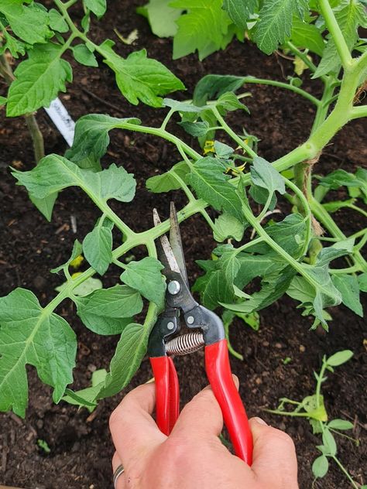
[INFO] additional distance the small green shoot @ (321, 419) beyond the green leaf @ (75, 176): 15cm
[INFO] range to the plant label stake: 77cm
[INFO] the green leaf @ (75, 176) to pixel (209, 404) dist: 19cm
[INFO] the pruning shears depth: 55cm
